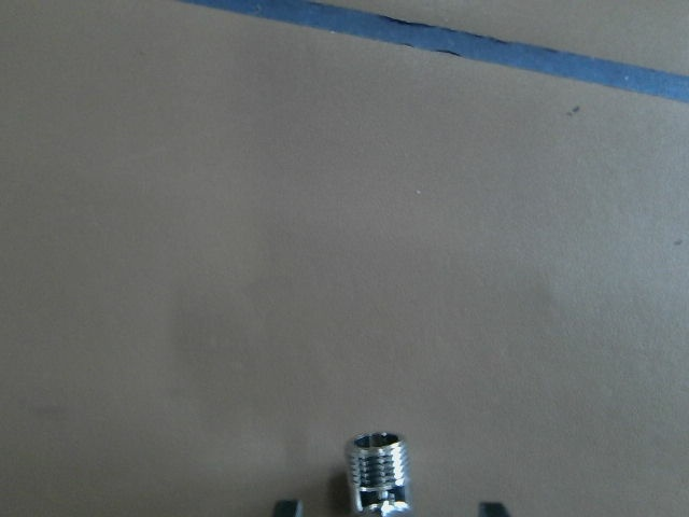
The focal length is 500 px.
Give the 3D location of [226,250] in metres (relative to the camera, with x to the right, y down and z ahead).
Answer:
(-0.046, -0.003, 0.193)

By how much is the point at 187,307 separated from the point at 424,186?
103mm

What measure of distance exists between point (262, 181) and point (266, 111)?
0.028m

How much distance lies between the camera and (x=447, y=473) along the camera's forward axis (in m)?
0.190

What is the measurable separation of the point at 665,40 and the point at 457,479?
0.192 meters

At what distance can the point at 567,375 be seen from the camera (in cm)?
19.2

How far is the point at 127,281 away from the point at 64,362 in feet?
0.129

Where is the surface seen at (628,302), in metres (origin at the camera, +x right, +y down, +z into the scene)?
(0.110, 0.018, 0.193)

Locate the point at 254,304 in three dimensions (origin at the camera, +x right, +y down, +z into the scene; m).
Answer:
(-0.035, 0.018, 0.192)

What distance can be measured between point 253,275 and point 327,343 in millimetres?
39

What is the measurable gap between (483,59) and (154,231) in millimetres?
146

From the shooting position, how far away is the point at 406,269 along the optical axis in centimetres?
19.3

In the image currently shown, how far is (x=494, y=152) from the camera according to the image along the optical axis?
195 millimetres

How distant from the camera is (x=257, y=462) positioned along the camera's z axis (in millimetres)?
190

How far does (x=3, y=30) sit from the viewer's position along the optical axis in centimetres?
19.6

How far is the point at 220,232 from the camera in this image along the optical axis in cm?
19.3

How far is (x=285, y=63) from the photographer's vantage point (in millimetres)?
196

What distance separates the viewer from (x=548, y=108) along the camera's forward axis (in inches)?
7.72
